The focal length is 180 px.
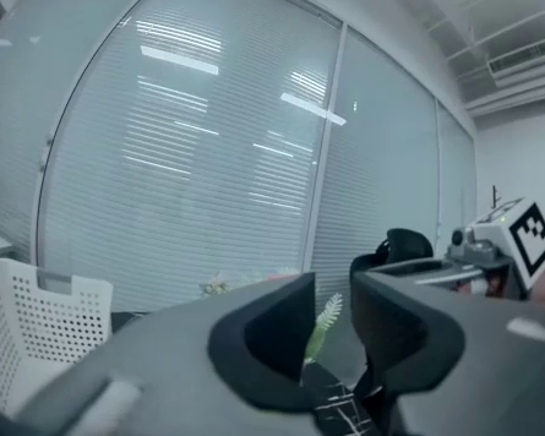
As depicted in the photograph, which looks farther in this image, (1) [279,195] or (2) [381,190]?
(2) [381,190]

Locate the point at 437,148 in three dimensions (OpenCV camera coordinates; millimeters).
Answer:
(1343, -540, 1044)

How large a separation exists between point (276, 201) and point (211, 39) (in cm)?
81.0

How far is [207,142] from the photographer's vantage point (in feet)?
2.250

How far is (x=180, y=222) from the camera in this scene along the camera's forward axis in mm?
688

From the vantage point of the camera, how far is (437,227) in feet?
3.529

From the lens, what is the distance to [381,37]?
82.1 cm

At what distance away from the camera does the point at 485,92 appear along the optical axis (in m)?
0.994

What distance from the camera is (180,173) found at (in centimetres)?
67.4

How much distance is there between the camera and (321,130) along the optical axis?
78.7 cm

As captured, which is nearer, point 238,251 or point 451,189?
point 238,251

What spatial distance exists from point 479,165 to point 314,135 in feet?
8.012

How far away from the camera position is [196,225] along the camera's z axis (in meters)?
0.704

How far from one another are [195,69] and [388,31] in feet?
5.188

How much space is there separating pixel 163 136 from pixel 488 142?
10.568ft

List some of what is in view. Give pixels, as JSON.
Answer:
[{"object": "green leaf", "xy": [325, 322]}]

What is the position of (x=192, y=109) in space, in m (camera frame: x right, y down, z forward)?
(-0.336, -0.407, 0.657)

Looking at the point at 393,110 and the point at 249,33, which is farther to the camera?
the point at 393,110
